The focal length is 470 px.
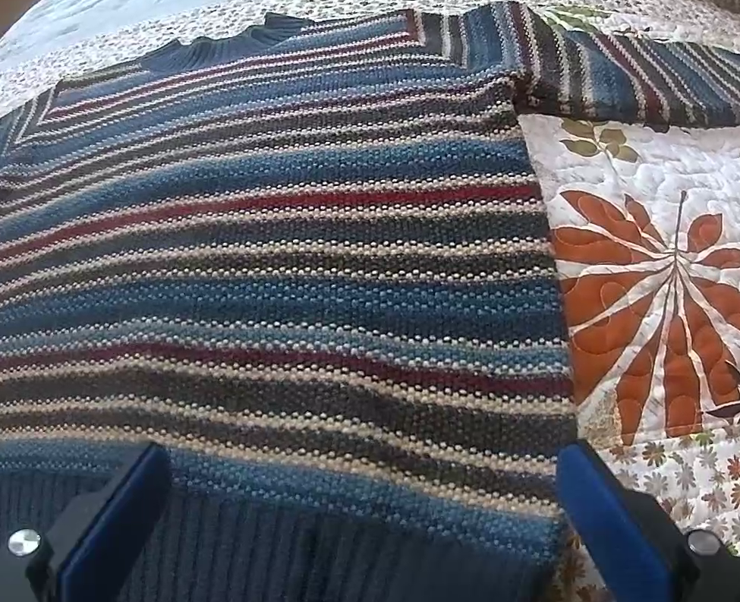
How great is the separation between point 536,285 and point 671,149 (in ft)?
0.551

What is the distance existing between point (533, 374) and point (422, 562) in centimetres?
8.9

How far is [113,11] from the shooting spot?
2.106 feet

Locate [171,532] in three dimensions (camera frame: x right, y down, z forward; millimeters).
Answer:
(-79, 92, 156)

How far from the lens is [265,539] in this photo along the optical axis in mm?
155

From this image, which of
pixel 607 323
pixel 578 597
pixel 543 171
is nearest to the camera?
pixel 578 597

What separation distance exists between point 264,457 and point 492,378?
0.326ft

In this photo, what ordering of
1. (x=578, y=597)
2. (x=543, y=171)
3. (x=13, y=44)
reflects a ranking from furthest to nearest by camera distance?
(x=13, y=44)
(x=543, y=171)
(x=578, y=597)

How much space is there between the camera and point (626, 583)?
73 mm

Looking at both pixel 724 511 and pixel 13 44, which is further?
pixel 13 44

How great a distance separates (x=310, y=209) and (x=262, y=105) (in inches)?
4.37

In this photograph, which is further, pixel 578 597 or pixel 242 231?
pixel 242 231

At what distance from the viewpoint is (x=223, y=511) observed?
16.2 centimetres

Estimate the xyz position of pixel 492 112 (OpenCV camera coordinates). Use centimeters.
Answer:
(7.5, -11.6, 26.1)

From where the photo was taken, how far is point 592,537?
9.1 cm

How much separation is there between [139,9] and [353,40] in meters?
0.552

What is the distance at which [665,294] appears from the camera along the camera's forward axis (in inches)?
7.90

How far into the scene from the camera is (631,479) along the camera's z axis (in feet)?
0.545

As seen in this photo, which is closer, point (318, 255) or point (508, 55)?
point (318, 255)

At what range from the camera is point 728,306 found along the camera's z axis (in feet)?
0.629

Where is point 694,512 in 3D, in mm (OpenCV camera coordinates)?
(144, 91, 151)

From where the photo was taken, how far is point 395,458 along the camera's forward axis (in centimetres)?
17.2

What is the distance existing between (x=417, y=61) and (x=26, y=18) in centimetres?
111.7
